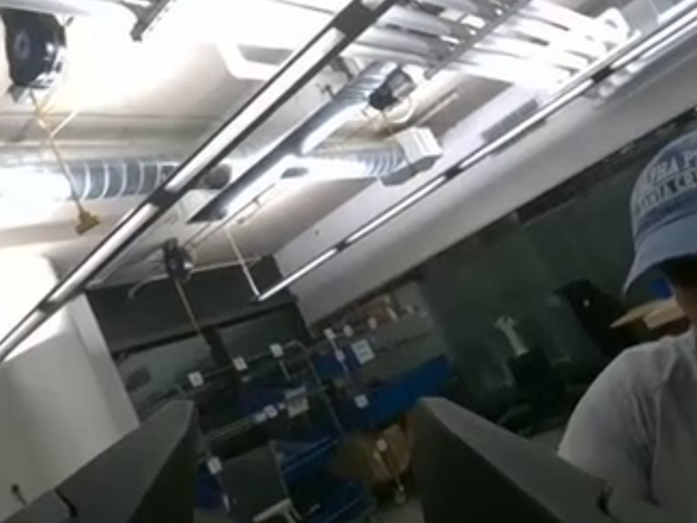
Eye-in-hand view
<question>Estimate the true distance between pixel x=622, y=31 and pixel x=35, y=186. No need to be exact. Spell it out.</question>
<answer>Three hundred fifty-eight centimetres.</answer>
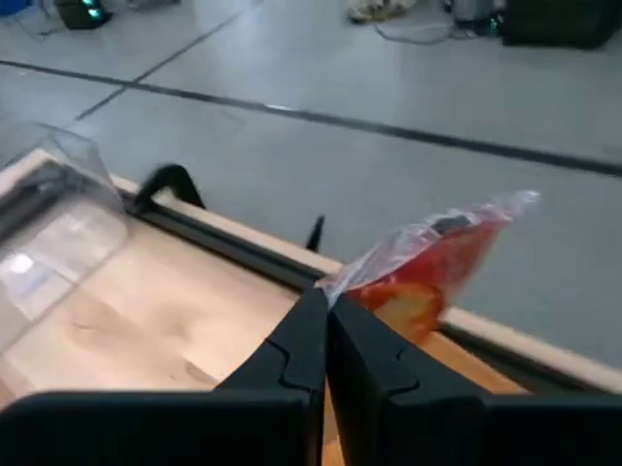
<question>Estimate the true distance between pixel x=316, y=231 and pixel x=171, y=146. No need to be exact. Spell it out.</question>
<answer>One hundred twenty centimetres.</answer>
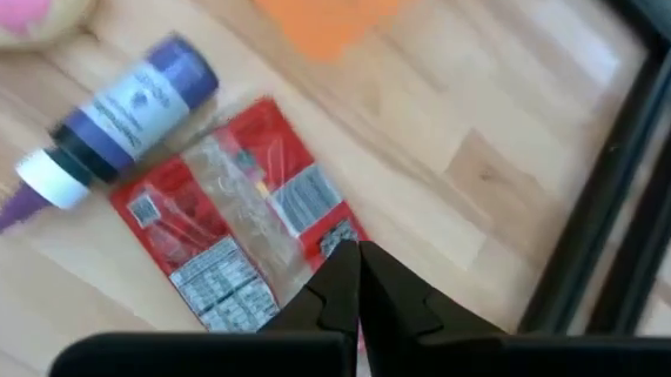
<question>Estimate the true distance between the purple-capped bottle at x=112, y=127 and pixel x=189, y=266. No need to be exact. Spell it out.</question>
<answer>Eight centimetres.</answer>
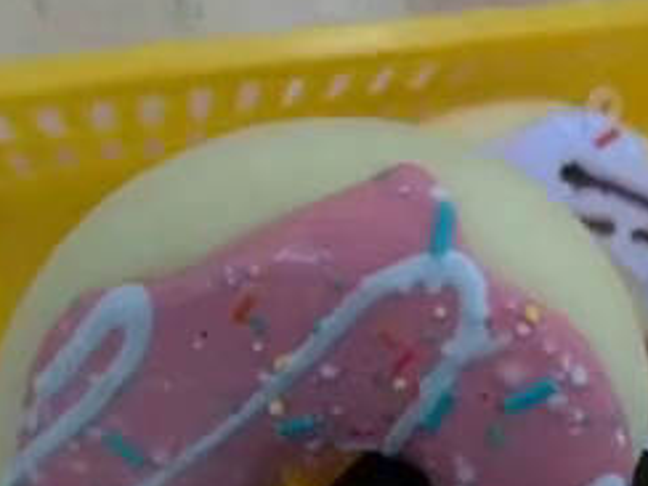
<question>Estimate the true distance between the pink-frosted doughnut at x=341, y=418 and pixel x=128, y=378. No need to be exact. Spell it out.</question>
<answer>Two centimetres.</answer>
